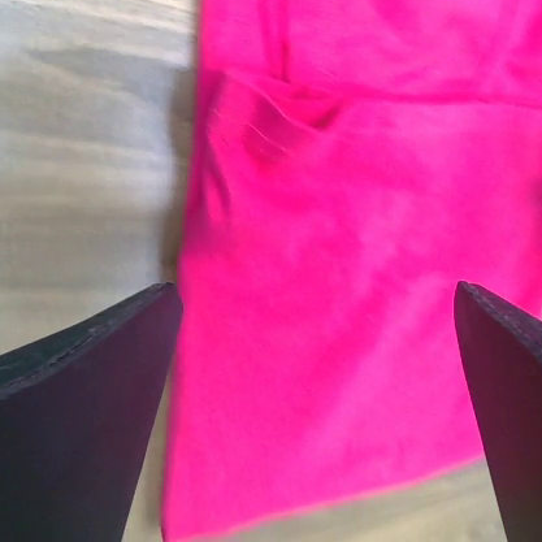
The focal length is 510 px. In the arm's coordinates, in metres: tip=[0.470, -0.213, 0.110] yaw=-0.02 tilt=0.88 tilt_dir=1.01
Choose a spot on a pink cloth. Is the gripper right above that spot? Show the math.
Pink cloth: pixel (389, 152)
Going straight down, the gripper lands at: (221, 249)
Error right in the image ≈ 0.082 m
Error up in the image ≈ 0.040 m
Image right, in the arm's axes = (cos(yaw), sin(yaw)) = (cos(-0.02), sin(-0.02)) = (1.000, -0.020)
Image up, in the arm's axes = (-sin(yaw), cos(yaw)) = (0.020, 1.000)
Move = error right × image right + error up × image up = 0.082 × (1.000, -0.020) + 0.040 × (0.020, 1.000) = (0.083, 0.038) m
New position = tip + move = (0.470, -0.213) + (0.083, 0.038) = (0.553, -0.175) m
Distance to move = √(0.083² + 0.038²) = 0.091 m
Lined up (within 0.02 m)? 0.091 ≥ 0.02, so no
